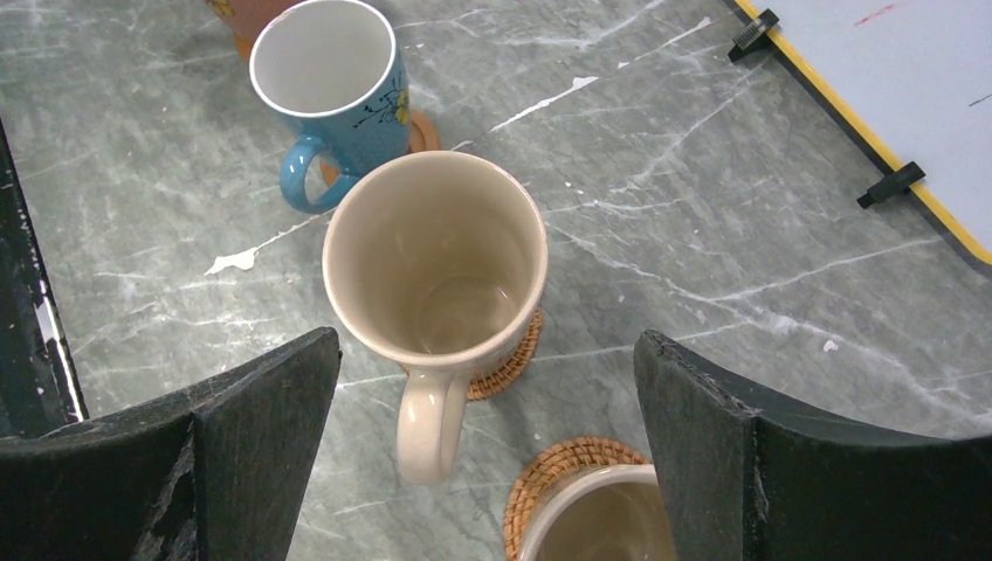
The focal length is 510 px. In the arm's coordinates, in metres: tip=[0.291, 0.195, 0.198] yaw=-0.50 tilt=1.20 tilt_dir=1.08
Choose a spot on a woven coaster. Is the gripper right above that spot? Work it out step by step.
Woven coaster: pixel (494, 382)
Going straight down, the gripper lands at: (502, 402)
Gap right in the image ≈ -0.006 m
Gap up in the image ≈ 0.013 m
Image right, in the arm's axes = (cos(yaw), sin(yaw)) = (cos(-0.50), sin(-0.50)) = (0.878, -0.479)
Image up, in the arm's axes = (-sin(yaw), cos(yaw)) = (0.479, 0.878)
Move = gap right * image right + gap up * image up = -0.006 * (0.878, -0.479) + 0.013 * (0.479, 0.878) = (0.001, 0.014) m
Target = tip + move = (0.291, 0.195) + (0.001, 0.014) = (0.292, 0.209) m
Length of the move = sqrt(0.001^2 + 0.014^2) = 0.014 m
Lined up (within 0.02 m)? 0.014 < 0.02, so yes
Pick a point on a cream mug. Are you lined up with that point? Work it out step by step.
Cream mug: pixel (435, 242)
Going straight down, the gripper lands at: (502, 402)
Gap right in the image ≈ -0.035 m
Gap up in the image ≈ 0.077 m
Image right, in the arm's axes = (cos(yaw), sin(yaw)) = (cos(-0.50), sin(-0.50)) = (0.878, -0.479)
Image up, in the arm's axes = (-sin(yaw), cos(yaw)) = (0.479, 0.878)
Move = gap right * image right + gap up * image up = -0.035 * (0.878, -0.479) + 0.077 * (0.479, 0.878) = (0.006, 0.084) m
Target = tip + move = (0.291, 0.195) + (0.006, 0.084) = (0.297, 0.279) m
Length of the move = sqrt(0.006^2 + 0.084^2) = 0.084 m
Lined up (within 0.02 m)? 0.084 >= 0.02, so no
